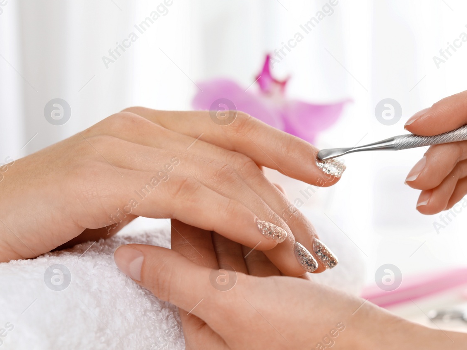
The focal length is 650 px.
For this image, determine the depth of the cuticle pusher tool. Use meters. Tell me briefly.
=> Around 0.244 metres.
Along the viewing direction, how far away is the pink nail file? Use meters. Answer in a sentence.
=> The depth is 0.355 metres.
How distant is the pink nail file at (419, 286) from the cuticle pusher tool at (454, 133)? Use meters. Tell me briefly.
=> Roughly 0.133 metres in a straight line.
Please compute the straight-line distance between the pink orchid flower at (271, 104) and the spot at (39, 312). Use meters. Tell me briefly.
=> roughly 0.228 metres
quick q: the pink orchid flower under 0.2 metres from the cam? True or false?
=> False
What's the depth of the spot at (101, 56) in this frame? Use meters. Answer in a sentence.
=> The depth is 0.447 metres.
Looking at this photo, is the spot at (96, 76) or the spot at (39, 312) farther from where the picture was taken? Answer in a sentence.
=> The spot at (96, 76) is the more distant one.
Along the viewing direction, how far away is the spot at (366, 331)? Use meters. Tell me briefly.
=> Close to 0.188 metres.
